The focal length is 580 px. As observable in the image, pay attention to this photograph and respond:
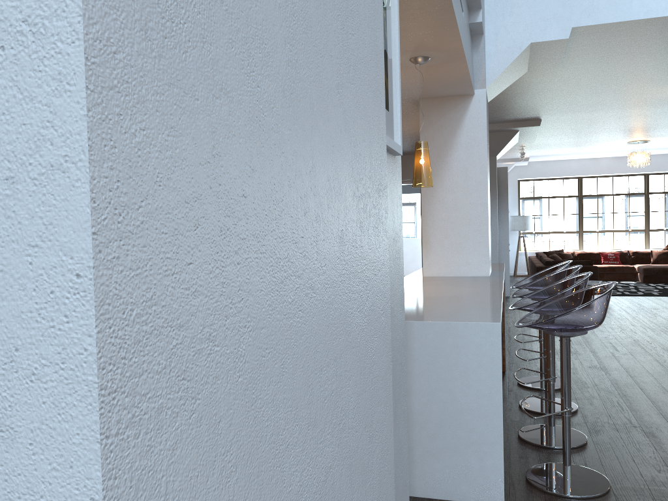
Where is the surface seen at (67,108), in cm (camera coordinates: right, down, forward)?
(-11, -6, 23)

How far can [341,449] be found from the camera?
0.56 metres

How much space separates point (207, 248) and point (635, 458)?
3.55 metres

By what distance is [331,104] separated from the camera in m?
0.55

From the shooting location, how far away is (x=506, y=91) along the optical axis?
7233 millimetres

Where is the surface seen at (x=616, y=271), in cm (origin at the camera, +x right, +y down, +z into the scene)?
(641, 48, 1314)

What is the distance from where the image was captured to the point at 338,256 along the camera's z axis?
565 millimetres

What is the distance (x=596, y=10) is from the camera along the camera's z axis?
4887 millimetres

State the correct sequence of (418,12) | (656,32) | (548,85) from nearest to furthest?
(418,12)
(656,32)
(548,85)

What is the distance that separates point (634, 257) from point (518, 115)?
270 inches

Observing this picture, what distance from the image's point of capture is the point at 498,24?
512cm

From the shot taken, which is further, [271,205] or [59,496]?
[271,205]

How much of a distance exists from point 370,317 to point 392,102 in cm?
77

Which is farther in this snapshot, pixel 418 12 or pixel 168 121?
pixel 418 12

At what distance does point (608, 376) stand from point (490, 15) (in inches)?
130

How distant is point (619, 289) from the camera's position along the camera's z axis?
11315 mm

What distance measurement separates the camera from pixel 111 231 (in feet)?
0.79

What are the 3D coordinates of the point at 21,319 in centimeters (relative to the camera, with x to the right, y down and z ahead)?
(-13, 3, 24)

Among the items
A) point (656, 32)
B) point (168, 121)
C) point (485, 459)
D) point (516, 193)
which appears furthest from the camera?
point (516, 193)

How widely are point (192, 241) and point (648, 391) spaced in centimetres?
499

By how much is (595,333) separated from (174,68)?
292 inches

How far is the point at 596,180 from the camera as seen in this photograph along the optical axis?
1508cm
